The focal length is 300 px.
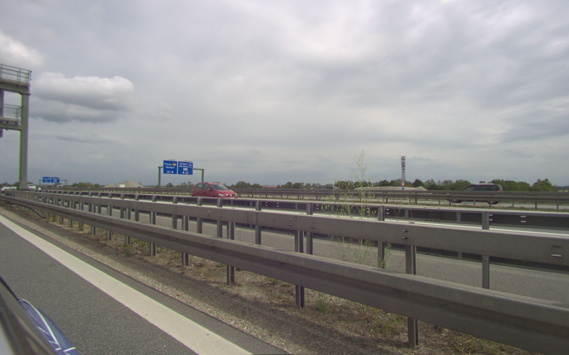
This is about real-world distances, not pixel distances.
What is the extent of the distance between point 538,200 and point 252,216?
1453 cm

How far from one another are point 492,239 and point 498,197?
11.0m

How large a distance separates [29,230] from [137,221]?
10.3ft

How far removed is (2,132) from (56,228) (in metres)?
19.5

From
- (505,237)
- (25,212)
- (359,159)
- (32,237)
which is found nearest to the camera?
(359,159)

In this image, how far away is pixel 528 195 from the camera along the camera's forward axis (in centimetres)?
1534

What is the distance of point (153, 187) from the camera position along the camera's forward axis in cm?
4530

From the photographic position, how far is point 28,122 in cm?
2333

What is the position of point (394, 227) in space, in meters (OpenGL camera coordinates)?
(3.77, -1.63, -9.79)

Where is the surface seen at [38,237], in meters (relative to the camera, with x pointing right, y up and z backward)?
(-6.62, -1.62, -8.13)

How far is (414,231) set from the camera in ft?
29.6

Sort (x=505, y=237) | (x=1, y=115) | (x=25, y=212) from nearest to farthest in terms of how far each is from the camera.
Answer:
1. (x=505, y=237)
2. (x=25, y=212)
3. (x=1, y=115)

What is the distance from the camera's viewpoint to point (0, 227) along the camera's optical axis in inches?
389

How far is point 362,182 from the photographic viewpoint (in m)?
3.96

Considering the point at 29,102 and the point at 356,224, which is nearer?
the point at 356,224

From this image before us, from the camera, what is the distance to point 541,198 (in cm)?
1508

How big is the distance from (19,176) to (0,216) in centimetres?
1270

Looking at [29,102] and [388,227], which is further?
[29,102]

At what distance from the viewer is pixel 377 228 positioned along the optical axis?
9547 millimetres

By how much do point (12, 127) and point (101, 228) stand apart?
19.9m

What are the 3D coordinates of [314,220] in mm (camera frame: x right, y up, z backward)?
(1342, -1681, -11549)

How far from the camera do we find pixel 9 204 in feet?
70.7

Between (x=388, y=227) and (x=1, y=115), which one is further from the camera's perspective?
(x=1, y=115)
